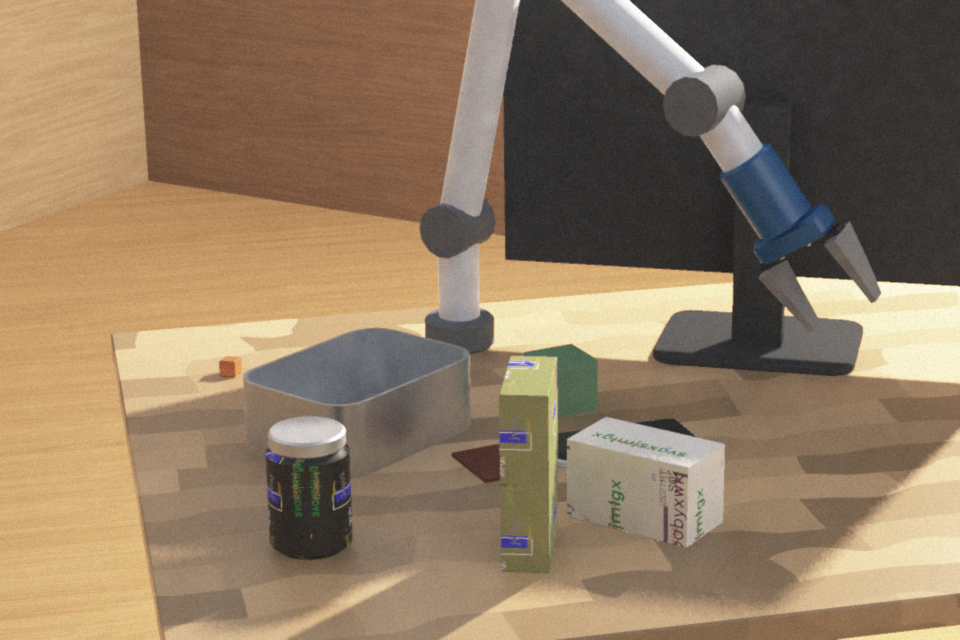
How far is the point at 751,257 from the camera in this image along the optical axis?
2312 millimetres

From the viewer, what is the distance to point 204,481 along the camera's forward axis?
2.02m

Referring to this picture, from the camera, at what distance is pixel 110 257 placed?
517.7cm

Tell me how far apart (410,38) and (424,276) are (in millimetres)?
670

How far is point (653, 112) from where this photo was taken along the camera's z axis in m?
2.32

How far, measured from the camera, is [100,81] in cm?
564.7

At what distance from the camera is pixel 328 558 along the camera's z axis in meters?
1.85

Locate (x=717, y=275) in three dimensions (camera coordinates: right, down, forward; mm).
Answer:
(555, -104, 4962)

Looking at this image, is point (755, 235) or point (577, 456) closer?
point (577, 456)

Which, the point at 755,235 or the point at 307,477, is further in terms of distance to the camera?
the point at 755,235

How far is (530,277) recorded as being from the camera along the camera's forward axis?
4.97m

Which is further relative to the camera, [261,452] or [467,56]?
[467,56]

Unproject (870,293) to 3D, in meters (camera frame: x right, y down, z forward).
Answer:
(0.386, -0.026, 2.097)

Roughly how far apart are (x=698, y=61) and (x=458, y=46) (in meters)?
2.97

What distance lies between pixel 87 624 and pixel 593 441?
1.60 meters

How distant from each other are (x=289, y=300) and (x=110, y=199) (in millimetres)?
1066

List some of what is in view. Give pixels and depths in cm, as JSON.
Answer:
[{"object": "box", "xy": [528, 464], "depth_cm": 178.9}]

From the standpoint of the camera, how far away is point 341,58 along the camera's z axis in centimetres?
541.5
